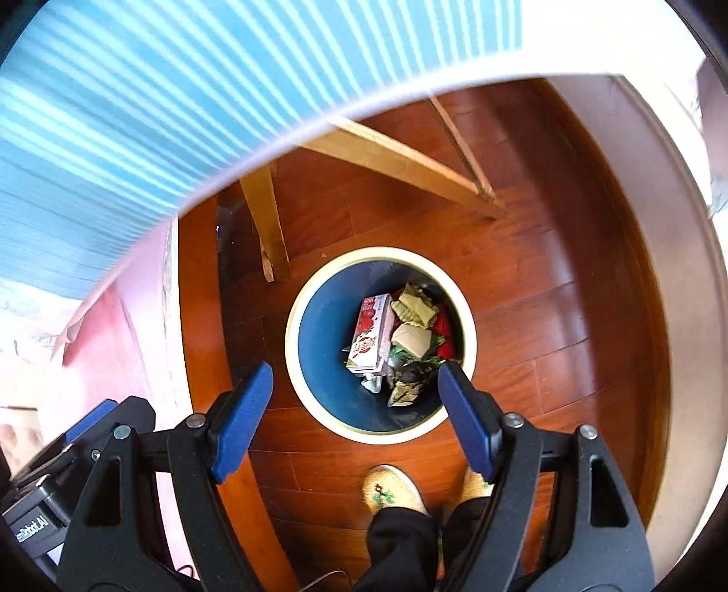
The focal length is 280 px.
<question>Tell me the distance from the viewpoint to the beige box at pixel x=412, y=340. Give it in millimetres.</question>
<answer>409 mm</answer>
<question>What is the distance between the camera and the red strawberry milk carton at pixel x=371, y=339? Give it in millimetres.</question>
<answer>419 mm</answer>
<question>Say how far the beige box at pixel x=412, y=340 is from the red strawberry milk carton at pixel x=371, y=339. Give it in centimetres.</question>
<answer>6.1 cm</answer>
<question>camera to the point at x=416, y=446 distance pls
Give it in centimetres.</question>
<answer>48.0 cm</answer>
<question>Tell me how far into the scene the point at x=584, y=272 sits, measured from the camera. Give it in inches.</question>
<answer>16.3 in</answer>
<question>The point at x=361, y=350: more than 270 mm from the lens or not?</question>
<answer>yes</answer>
